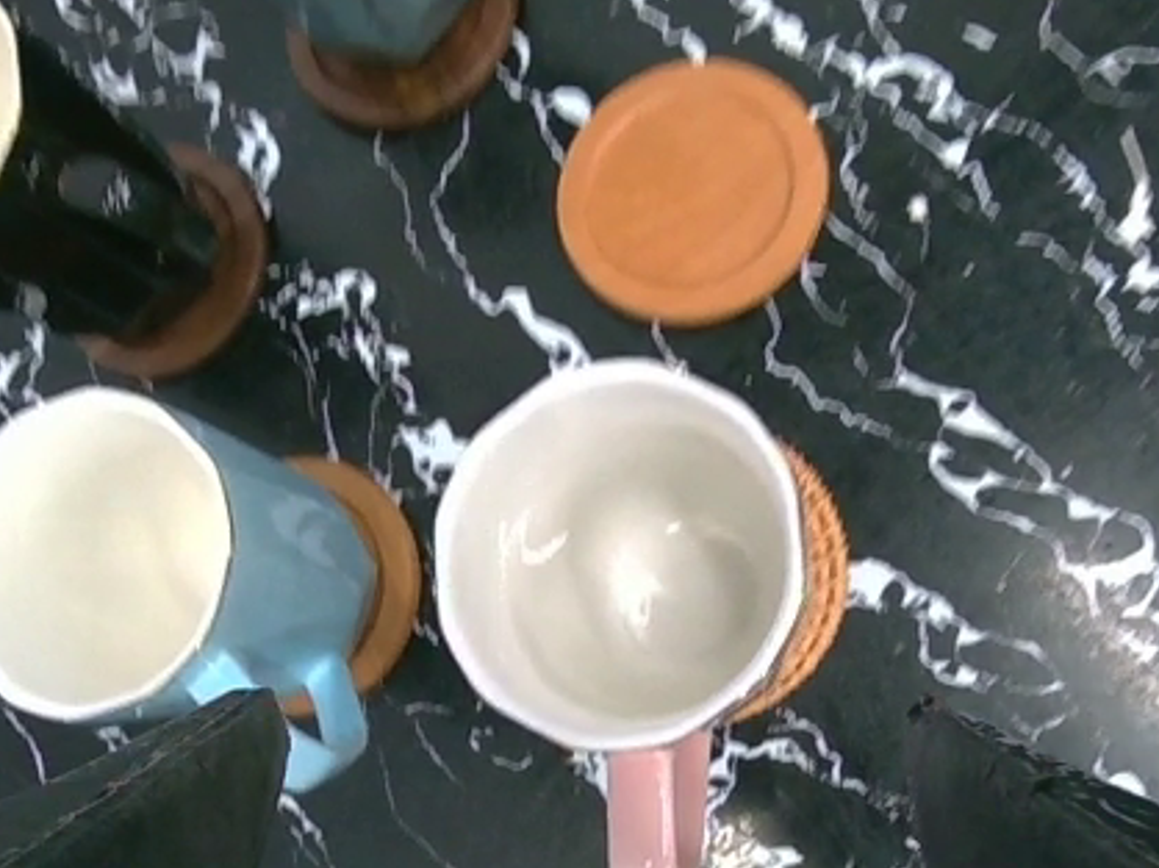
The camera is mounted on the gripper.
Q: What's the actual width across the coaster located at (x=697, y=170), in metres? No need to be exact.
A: 0.09 metres
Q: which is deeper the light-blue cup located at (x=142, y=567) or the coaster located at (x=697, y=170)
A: the coaster
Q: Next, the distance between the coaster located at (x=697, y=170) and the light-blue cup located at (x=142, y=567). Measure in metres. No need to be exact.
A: 0.22 metres
